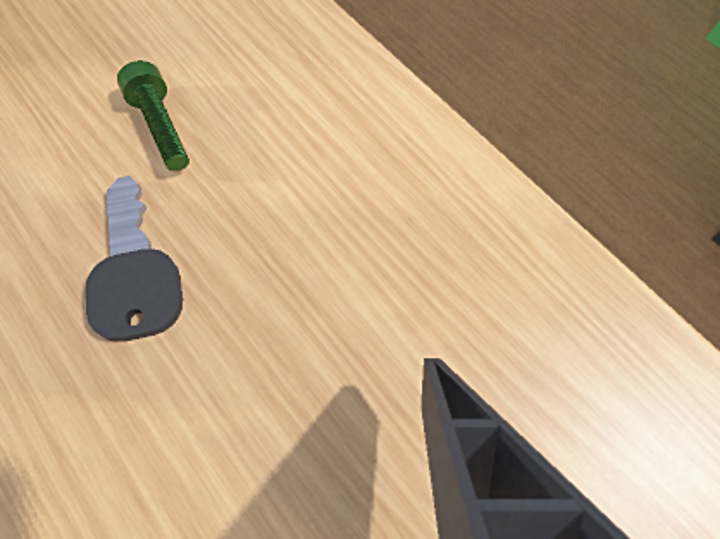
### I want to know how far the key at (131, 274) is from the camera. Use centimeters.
Roughly 12.2 centimeters from the viewpoint.

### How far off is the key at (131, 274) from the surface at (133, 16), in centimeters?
Around 8.6 centimeters, point to point.

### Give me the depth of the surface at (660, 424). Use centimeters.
Estimated at 11.2 centimeters.

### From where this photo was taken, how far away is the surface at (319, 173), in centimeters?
About 13.7 centimeters from the camera.

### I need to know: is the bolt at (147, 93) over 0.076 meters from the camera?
Yes

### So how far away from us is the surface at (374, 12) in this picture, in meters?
Looks like 1.389 meters.

